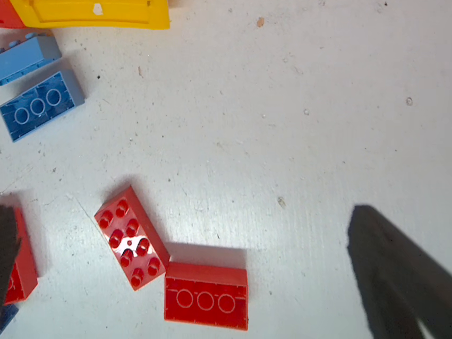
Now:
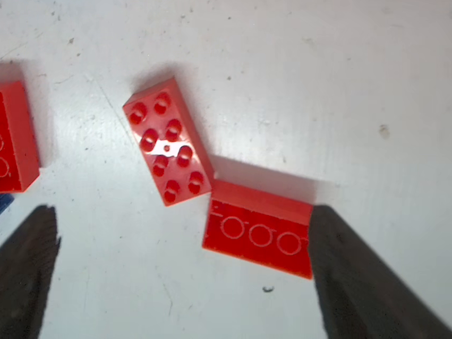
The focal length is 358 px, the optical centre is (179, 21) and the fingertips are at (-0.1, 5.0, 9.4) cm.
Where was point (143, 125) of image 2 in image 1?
[110, 227]
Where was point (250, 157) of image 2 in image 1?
[193, 238]
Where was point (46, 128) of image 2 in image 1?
[40, 243]
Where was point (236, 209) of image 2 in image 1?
[185, 282]
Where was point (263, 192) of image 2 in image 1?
[206, 265]
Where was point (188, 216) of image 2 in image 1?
[153, 296]
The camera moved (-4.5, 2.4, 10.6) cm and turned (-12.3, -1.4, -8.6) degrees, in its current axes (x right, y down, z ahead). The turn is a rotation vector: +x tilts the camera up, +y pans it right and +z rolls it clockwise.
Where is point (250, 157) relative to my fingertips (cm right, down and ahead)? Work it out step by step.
Same point in image 1: (193, 238)
Lens distortion: small
With the camera's turn undone = (193, 238) rotated by (12.3, 1.4, 8.6) degrees = (176, 144)
Shift in x = 176 − 250 = -74 px
Pixels from centre = 176 − 179 = -3 px
Depth = (focal length × move right − pixels from centre × move ahead) ÷ shift = (358 × (-4.5) − (-3) × 10.6) ÷ (-74) = (-1611 − (-31.8)) ÷ (-74) = -1579.2 ÷ (-74) = 21.3 cm
Right of the camera ≈ 4.3 cm
Down from the camera ≈ 7.6 cm
Offset = (right, down, depth) − fingertips = (4.3, 7.6, 21.3) − (-0.1, 5.0, 9.4) = (4.4, 2.6, 11.9) cm
Would closing now pinch that exact spot? no
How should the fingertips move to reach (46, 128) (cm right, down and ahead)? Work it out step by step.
Same point in image 1: (40, 243)
Lens distortion: small
With the camera's turn undone = (40, 243) rotated by (12.3, 1.4, 8.6) degrees = (39, 127)
Shift in x = 39 − 46 = -7 px, too small to triangulate
Depth by eye ≈ 24.6 cm
Right of the camera ≈ -9.1 cm
Down from the camera ≈ 6.9 cm
Offset = (right, down, depth) − fingertips = (-9.1, 6.9, 24.6) − (-0.1, 5.0, 9.4) = (-9.0, 1.9, 15.2) cm
Would closing now pinch that exact spot? no
